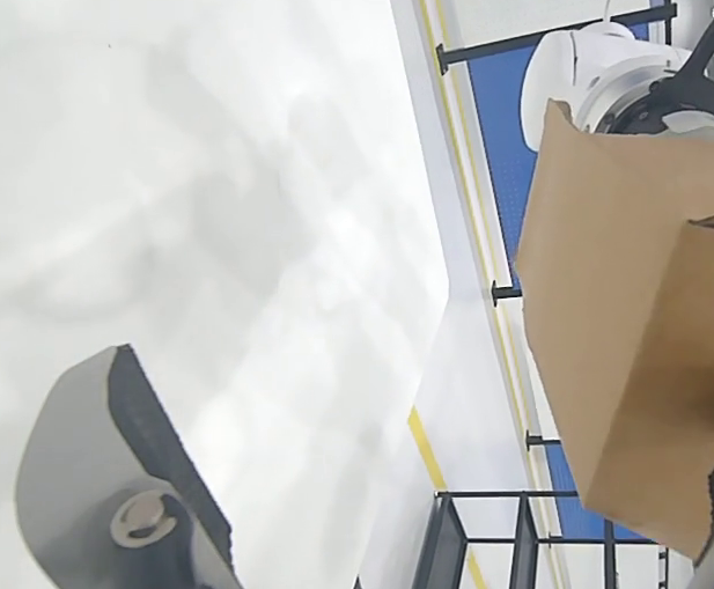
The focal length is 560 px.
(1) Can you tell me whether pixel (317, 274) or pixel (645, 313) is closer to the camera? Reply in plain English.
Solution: Looking at pixel (317, 274) and pixel (645, 313), the camera sits closer to pixel (645, 313).
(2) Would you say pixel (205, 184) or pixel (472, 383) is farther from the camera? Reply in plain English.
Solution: From the camera's viewpoint, the farther of pixel (205, 184) and pixel (472, 383) is pixel (472, 383).
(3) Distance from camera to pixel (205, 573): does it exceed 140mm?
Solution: nope
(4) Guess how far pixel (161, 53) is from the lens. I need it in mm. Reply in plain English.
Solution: The distance from the camera to pixel (161, 53) is 314mm.
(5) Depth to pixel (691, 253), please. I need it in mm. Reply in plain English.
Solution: Along the camera's viewing axis, pixel (691, 253) is 98mm out.
